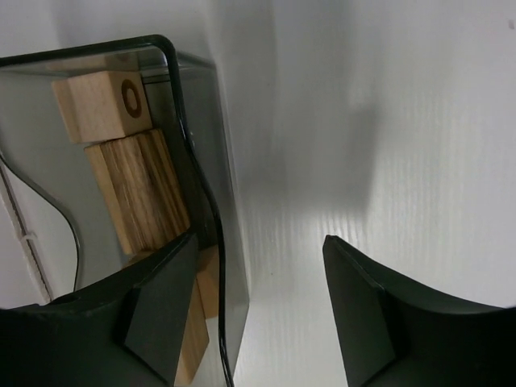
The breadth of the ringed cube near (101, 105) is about 0.04 meters.
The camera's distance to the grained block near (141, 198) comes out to 0.15 meters.
